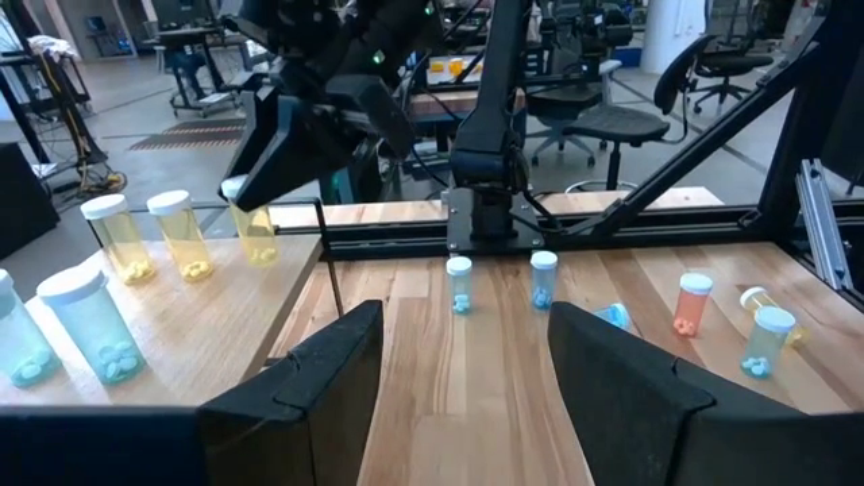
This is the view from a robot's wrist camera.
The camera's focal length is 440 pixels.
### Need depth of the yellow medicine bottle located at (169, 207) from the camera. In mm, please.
I'd estimate 291 mm.

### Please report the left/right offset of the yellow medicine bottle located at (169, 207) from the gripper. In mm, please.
Maybe 189 mm left.

